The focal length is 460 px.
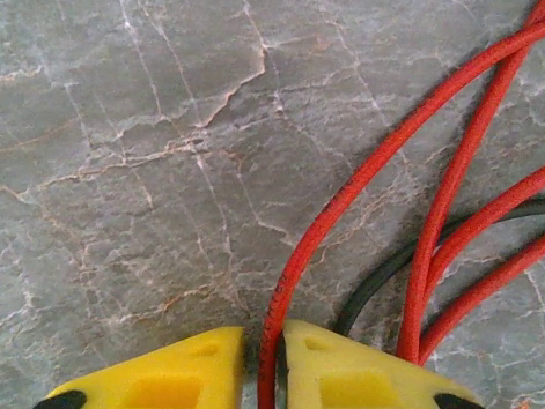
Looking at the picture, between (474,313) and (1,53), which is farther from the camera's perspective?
(474,313)

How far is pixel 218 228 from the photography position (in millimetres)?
91

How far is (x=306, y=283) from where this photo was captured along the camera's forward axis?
0.10 metres

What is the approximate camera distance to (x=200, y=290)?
0.306 feet

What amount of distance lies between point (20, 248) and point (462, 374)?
0.10 metres

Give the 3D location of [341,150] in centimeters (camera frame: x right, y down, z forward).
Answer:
(1.4, -1.1, 9.0)

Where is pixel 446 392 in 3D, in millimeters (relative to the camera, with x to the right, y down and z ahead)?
(24, 26, 66)

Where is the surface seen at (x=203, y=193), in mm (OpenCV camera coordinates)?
(-14, -2, 89)

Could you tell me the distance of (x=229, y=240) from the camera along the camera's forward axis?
9.2cm

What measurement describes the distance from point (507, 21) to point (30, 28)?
0.09 metres

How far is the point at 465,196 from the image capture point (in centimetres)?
9.5

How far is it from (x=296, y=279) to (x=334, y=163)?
0.02 metres

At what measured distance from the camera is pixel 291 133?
8.8cm

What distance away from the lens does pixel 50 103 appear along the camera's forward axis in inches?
3.24

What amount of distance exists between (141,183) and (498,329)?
3.25 inches

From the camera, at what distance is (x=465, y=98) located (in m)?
0.09

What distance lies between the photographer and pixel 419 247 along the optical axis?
0.301ft

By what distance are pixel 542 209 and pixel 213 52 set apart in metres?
0.07

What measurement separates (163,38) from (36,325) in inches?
2.46
